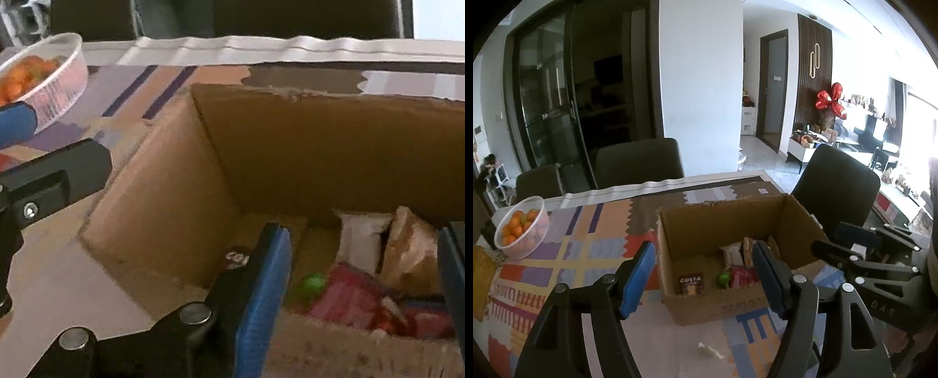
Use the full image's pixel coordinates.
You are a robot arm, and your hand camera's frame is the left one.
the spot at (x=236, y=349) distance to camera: 8.0 cm
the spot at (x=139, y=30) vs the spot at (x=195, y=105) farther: the spot at (x=139, y=30)
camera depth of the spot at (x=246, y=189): 37.3 cm
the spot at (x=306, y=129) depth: 28.4 cm
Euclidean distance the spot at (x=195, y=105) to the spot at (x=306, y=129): 8.9 cm
